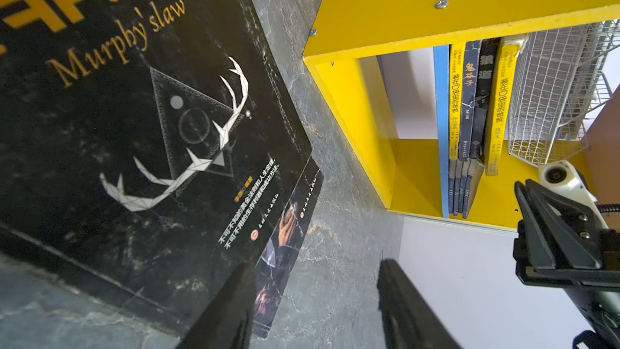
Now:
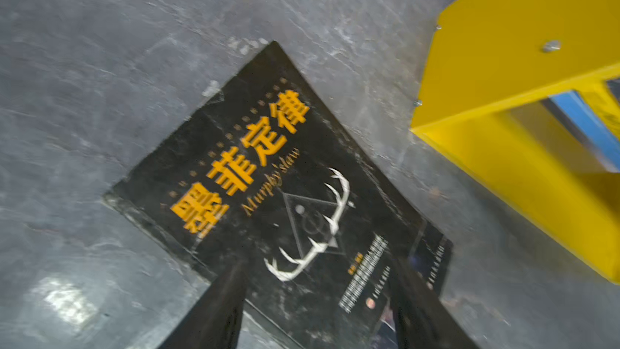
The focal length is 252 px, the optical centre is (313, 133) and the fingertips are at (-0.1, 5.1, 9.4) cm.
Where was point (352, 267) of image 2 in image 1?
[239, 193]
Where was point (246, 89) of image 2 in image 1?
out of view
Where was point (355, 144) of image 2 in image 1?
[263, 37]
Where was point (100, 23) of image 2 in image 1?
out of view
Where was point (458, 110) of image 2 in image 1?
[354, 45]
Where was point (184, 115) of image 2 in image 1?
out of view
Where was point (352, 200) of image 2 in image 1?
[249, 109]
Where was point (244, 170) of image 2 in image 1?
out of view
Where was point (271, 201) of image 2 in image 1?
[123, 73]
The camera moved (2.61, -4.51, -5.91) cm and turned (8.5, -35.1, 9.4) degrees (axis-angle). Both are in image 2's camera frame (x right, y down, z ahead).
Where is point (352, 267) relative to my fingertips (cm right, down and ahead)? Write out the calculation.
Match in image 1: (239, 193)
Lens distortion: small
With the camera's turn undone = (239, 193) rotated by (-8.5, 35.1, -9.4) degrees = (414, 236)
Disparity in x = 414 - 352 = 62 px
Pixels from centre = 414 - 313 = 101 px
Depth = (focal length * move right - pixels from centre * move ahead) / disparity = (252 * 2.61 - 101 * (-5.91)) / 62 = (657.72 - (-596.91)) / 62 = 1254.63 / 62 = 20.2 cm
Right of the camera ≈ 3.1 cm
Down from the camera ≈ 10.1 cm
From the fingertips = (right, down, depth) - fingertips = (3.1, 10.1, 20.2) - (-0.1, 5.1, 9.4) = (3.2, 5.0, 10.8) cm
If I closed now, would that point be between the fingertips? no
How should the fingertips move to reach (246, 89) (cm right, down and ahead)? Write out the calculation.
Match in image 1: out of view, so can't triangulate
Depth ≈ 18.2 cm
Right of the camera ≈ -4.8 cm
Down from the camera ≈ -3.0 cm
From the fingertips = (right, down, depth) - fingertips = (-4.8, -3.0, 18.2) - (-0.1, 5.1, 9.4) = (-4.7, -8.1, 8.8) cm
If I closed now, would that point be between the fingertips? no
